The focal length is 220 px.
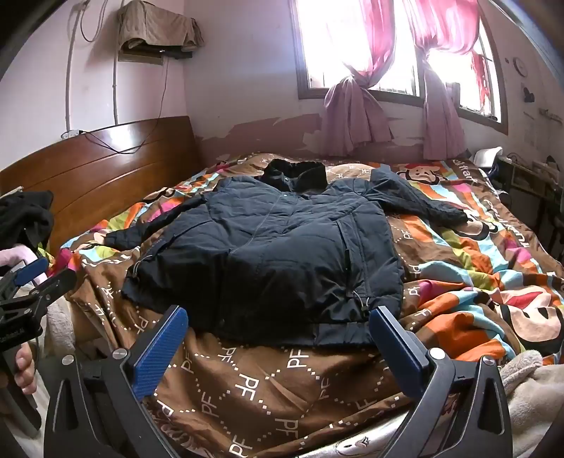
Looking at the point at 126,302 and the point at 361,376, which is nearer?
the point at 361,376

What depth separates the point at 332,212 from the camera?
495 mm

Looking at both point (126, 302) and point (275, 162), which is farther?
point (275, 162)

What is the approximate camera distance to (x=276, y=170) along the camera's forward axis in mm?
767

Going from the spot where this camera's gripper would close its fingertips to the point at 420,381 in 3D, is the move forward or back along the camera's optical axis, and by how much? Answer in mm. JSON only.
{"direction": "back", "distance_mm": 73}

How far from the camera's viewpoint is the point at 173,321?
9.4 cm

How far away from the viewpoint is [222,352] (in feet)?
0.926

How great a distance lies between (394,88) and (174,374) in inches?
70.77

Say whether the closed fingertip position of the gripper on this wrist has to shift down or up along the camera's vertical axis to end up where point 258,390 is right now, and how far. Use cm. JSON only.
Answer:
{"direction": "down", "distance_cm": 13.5}

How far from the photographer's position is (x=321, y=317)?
0.938ft

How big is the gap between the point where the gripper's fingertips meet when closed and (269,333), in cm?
18.3

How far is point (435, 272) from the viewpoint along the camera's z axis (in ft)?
1.096

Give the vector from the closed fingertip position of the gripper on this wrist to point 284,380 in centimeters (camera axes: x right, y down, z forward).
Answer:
(0.6, 12.4, 9.1)

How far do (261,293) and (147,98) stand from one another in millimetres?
1480

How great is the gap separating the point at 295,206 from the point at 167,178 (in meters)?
1.044

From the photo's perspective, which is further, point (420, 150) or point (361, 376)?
point (420, 150)

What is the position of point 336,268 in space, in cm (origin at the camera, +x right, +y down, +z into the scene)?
(9.3, 3.7, 33.5)

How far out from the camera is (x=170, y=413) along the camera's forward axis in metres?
0.180

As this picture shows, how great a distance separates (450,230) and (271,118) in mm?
1327

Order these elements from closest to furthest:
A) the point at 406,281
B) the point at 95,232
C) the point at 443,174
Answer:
the point at 406,281 < the point at 95,232 < the point at 443,174

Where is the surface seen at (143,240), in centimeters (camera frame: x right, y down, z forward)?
(-45.4, -1.7, 63.0)

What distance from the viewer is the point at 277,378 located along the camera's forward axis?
0.738 feet

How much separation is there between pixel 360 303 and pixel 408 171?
3.745 ft

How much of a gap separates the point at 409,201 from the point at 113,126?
54.42 inches

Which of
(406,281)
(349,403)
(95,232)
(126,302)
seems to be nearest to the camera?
(349,403)

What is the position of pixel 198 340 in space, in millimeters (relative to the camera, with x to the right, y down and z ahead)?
(-123, 148, 295)

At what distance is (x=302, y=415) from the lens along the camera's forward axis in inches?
7.23
